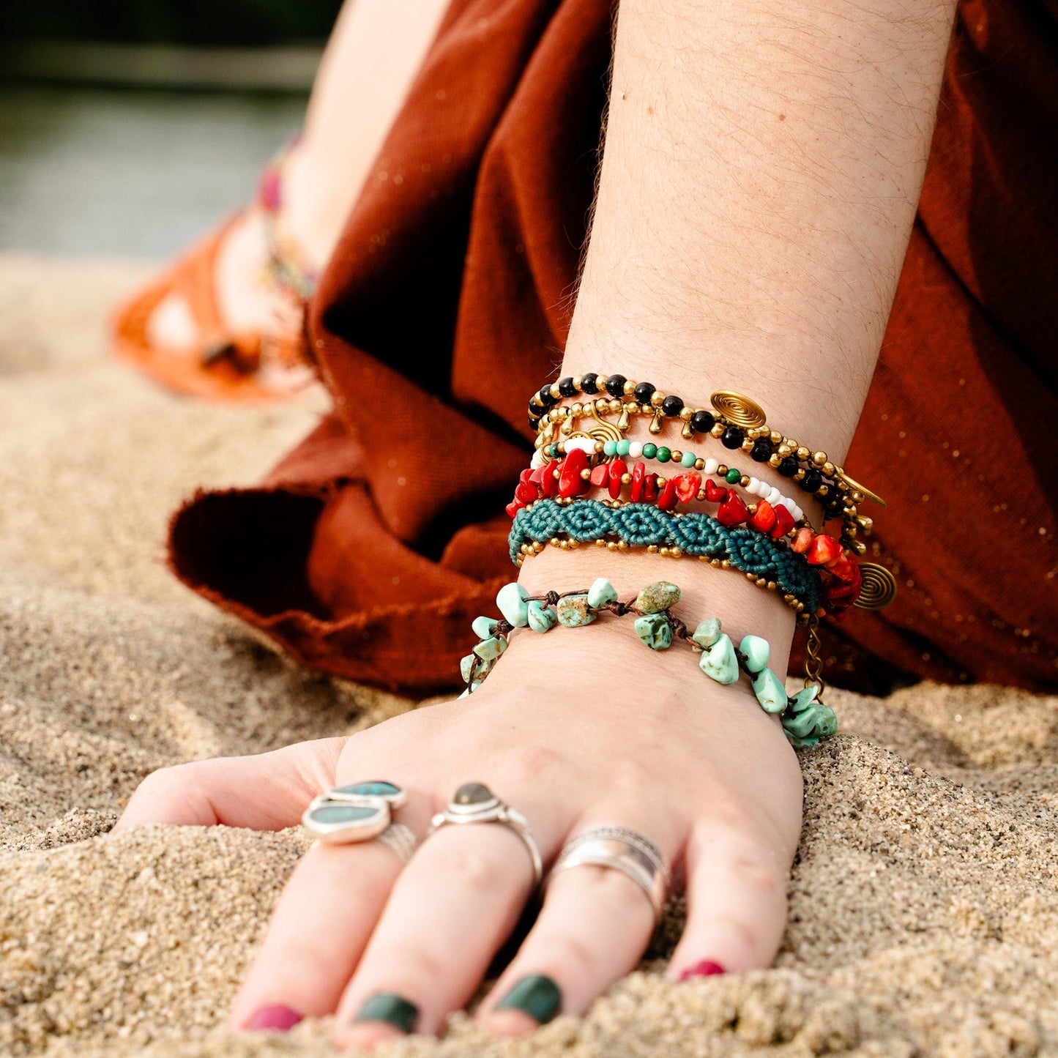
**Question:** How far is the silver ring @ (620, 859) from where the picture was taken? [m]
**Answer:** That's 0.301m.

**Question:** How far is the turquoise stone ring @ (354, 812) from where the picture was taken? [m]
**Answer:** That's 0.307m.

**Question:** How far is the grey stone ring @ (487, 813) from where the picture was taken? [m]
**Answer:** That's 0.305m.

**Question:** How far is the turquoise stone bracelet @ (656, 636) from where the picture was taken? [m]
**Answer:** That's 0.346m.

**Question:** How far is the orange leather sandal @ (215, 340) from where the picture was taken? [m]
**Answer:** That's 0.917m.

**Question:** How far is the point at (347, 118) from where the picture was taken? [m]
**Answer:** That's 0.829m.

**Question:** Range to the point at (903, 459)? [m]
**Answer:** 0.453m or so.

